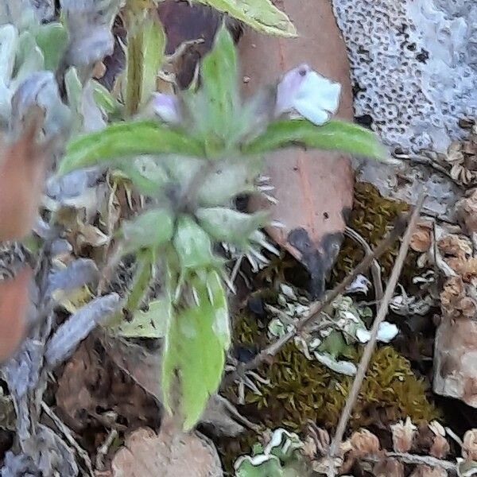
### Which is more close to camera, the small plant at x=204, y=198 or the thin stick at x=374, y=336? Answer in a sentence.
From the camera's viewpoint, the closer of the small plant at x=204, y=198 and the thin stick at x=374, y=336 is the small plant.

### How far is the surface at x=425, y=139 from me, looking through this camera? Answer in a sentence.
From the lens, the surface at x=425, y=139 is about 207 millimeters away.

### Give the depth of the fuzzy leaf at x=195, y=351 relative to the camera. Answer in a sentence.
The distance from the camera to the fuzzy leaf at x=195, y=351 comes out to 148 millimeters.

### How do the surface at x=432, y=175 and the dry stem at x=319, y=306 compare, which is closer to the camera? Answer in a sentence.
The nearer to the camera, of the surface at x=432, y=175 and the dry stem at x=319, y=306, is the dry stem at x=319, y=306.

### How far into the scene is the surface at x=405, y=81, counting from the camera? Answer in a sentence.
The surface at x=405, y=81 appears at a camera distance of 207 millimeters.

